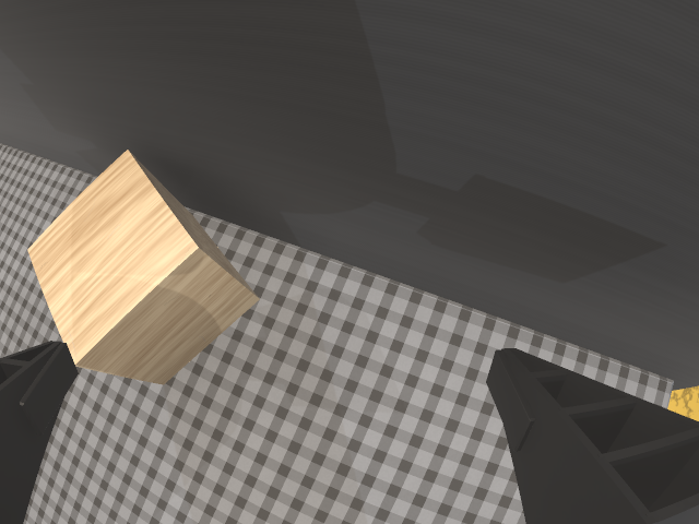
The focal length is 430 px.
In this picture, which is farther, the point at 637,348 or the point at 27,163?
the point at 27,163

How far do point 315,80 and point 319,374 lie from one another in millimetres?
108

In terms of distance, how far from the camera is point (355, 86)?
2.61 inches

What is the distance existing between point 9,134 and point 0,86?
0.10 metres

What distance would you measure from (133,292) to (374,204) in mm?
72

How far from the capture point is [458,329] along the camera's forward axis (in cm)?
14.8

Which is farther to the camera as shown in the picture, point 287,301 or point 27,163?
point 27,163

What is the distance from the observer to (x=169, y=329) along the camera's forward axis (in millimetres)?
130

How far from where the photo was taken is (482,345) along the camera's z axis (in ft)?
0.47

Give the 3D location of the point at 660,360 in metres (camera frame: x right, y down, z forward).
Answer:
(0.108, 0.034, 0.118)

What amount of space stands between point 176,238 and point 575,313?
119 mm

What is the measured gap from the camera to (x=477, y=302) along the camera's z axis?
0.14m

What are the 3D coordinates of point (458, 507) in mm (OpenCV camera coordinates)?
(38, 83, 126)

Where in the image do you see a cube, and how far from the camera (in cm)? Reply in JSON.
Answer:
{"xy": [135, 277], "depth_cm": 11.2}

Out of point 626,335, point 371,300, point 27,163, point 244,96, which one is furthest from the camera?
point 27,163

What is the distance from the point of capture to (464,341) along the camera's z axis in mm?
146

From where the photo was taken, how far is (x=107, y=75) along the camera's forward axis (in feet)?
0.30

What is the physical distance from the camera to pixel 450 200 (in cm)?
8.9
